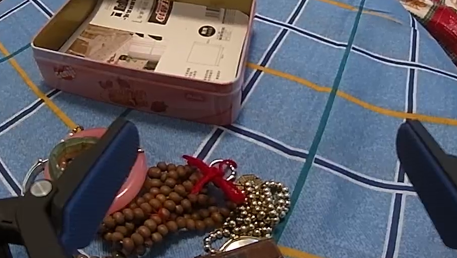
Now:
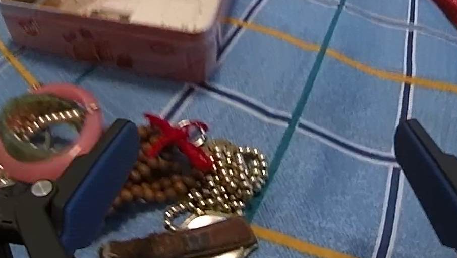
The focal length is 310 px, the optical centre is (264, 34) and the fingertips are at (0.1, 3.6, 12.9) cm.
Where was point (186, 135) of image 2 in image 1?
[221, 173]
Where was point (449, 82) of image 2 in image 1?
[446, 116]
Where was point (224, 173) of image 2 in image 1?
[254, 204]
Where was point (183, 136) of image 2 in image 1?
[219, 174]
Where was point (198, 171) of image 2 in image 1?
[232, 203]
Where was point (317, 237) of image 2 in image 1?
[333, 253]
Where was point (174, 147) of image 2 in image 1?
[210, 183]
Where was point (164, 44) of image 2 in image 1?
[196, 93]
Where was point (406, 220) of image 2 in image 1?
[407, 238]
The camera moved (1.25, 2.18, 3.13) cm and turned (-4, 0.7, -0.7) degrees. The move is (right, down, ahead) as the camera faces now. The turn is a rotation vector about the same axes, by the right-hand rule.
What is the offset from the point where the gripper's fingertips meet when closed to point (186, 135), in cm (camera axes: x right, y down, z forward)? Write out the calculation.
Same point in image 1: (221, 173)
Lens distortion: large, but it mostly cancels out here
With the camera's turn undone = (221, 173) rotated by (4, -0.7, 0.7) degrees = (217, 147)
Shift in x = 217 − 186 = 31 px
Pixels from centre = 217 − 264 = -47 px
Depth = (focal length × move right − pixels from centre × move ahead) / shift = (310 × 1.25 − (-47) × 3.13) / 31 = (387.5 − (-147.11)) / 31 = 534.61 / 31 = 17.2 cm
Right of the camera ≈ -4.6 cm
Down from the camera ≈ 6.0 cm
Offset = (right, down, depth) − fingertips = (-4.6, 6.0, 17.2) − (0.1, 3.6, 12.9) = (-4.7, 2.4, 4.3) cm
Would the fingertips close on that exact spot? no
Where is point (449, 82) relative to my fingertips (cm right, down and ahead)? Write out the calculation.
Same point in image 1: (446, 116)
Lens distortion: too large to triangulate
Depth ≈ 23.6 cm
Right of the camera ≈ 16.3 cm
Down from the camera ≈ 4.3 cm
Offset = (right, down, depth) − fingertips = (16.3, 4.3, 23.6) − (0.1, 3.6, 12.9) = (16.2, 0.7, 10.7) cm
Would the fingertips close on that exact spot? no
